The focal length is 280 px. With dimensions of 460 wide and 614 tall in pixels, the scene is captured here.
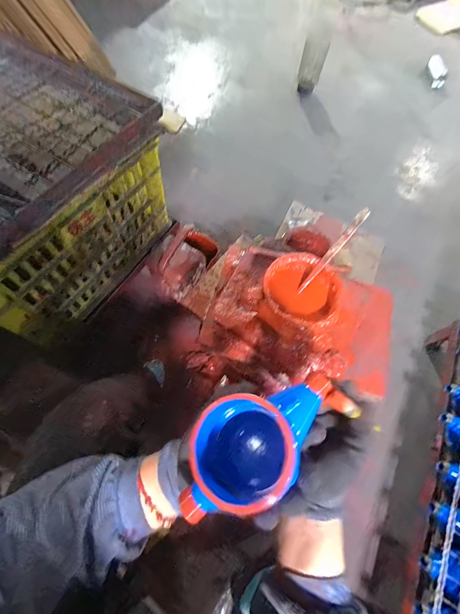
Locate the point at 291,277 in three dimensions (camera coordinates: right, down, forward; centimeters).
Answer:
(12.2, -5.8, 56.0)

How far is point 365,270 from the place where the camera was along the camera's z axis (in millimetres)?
1157

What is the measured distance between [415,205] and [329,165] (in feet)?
1.430

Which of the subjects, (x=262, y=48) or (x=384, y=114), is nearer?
(x=384, y=114)

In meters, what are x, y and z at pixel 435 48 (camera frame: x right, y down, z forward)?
(1.375, -1.732, 1.886)

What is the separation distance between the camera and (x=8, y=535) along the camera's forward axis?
0.865 feet

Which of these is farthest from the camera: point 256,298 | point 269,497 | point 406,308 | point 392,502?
point 406,308

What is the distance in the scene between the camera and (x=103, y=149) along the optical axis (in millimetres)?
547

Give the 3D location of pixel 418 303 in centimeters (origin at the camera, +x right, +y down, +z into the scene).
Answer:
(65.4, -1.1, 97.9)

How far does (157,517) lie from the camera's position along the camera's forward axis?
0.277 m

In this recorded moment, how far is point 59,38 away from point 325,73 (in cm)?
186.2

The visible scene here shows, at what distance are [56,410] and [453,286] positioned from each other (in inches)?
56.48

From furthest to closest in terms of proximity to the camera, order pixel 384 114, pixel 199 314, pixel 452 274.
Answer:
pixel 384 114, pixel 452 274, pixel 199 314

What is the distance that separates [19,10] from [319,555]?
2.877 m

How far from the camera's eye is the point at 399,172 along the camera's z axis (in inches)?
54.01

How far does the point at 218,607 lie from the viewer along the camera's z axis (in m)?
0.659

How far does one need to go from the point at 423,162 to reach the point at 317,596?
5.691ft

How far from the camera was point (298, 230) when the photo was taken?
102.9cm

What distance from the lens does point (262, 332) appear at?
562 mm

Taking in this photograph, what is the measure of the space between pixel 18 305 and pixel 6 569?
46.2cm

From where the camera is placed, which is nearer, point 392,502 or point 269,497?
point 269,497

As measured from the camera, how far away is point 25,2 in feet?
5.479

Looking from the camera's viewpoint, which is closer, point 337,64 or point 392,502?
point 392,502
